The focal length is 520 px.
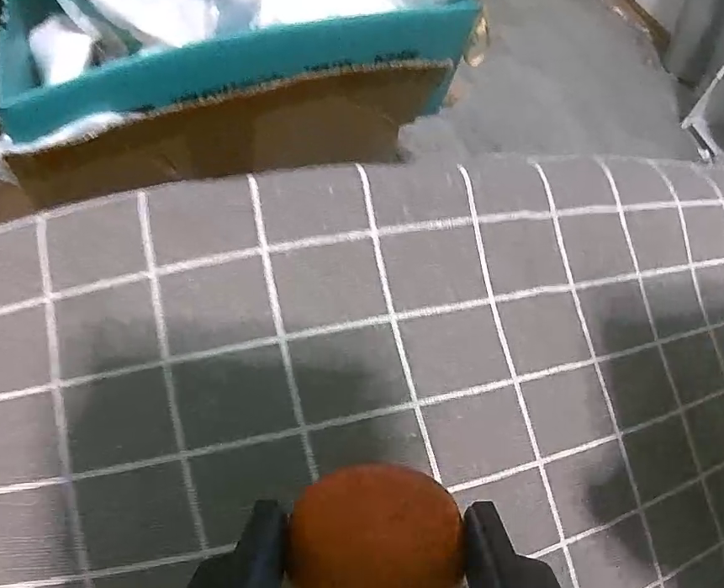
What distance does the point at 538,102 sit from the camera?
35.19 inches

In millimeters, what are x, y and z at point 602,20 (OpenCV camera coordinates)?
(657, -801, 1198)

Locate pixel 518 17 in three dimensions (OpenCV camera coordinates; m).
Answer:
(0.365, -0.685, 1.083)

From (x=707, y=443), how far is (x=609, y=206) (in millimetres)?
119

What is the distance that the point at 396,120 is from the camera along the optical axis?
0.429 metres

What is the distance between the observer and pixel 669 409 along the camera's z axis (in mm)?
195

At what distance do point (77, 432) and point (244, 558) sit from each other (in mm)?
99

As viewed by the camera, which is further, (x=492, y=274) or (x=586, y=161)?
(x=586, y=161)

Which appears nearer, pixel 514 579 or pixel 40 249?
pixel 514 579

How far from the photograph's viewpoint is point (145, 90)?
28.9cm

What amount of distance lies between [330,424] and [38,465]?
0.334 feet

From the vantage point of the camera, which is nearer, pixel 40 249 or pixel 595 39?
pixel 40 249

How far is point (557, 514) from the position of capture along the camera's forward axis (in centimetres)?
16.7

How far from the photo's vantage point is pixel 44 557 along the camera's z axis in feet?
0.410

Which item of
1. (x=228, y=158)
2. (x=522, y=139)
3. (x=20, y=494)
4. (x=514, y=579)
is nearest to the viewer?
(x=514, y=579)

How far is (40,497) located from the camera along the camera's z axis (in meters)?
0.134

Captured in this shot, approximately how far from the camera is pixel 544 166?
0.705 feet

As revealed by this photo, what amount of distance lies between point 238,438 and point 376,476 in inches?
2.76

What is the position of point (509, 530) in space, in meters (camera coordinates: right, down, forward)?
(0.053, 0.082, 0.162)

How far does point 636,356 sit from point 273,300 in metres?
0.154

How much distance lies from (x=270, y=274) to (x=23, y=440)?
0.343 ft

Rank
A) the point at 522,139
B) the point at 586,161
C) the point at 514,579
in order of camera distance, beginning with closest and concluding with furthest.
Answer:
the point at 514,579
the point at 586,161
the point at 522,139

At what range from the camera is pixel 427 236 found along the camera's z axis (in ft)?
0.640
